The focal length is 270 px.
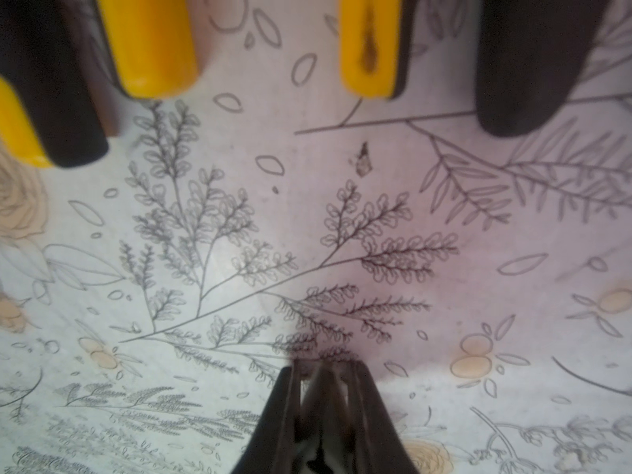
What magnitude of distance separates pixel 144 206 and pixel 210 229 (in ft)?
0.062

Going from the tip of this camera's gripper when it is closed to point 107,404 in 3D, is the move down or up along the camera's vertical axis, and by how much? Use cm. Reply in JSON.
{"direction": "down", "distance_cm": 2.5}

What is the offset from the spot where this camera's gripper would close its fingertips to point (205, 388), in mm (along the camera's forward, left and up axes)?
(16, 48, -10)

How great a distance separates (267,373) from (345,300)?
0.046 meters

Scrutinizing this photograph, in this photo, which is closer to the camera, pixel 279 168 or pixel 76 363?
pixel 279 168

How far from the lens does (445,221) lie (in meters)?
0.065

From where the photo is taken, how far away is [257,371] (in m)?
0.103

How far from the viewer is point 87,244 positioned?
0.084m

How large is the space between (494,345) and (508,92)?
72mm

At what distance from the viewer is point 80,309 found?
99 millimetres

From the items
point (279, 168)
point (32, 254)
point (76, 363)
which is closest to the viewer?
point (279, 168)

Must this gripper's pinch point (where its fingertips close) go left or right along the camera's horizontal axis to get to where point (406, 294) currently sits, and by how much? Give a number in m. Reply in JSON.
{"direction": "right", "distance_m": 0.024}

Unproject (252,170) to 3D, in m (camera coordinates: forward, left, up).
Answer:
(0.066, 0.016, 0.015)

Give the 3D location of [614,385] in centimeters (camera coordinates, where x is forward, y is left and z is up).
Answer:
(8.3, -9.5, -4.4)

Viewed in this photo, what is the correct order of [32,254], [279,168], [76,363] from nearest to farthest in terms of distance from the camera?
[279,168], [32,254], [76,363]

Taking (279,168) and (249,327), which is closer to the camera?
(279,168)

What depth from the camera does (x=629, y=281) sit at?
0.067 m

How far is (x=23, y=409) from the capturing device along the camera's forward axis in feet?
0.468

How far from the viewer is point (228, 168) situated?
66 millimetres

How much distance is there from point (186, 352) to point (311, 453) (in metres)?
0.057

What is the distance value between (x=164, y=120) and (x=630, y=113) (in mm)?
98

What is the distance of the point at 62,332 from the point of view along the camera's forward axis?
0.107 m

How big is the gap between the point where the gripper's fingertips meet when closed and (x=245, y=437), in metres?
0.061

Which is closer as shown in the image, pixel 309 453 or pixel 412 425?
pixel 309 453

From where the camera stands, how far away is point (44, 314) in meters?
0.103

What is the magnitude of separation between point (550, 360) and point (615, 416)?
1.49 inches

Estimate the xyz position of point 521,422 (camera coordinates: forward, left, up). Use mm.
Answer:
(98, -76, -64)
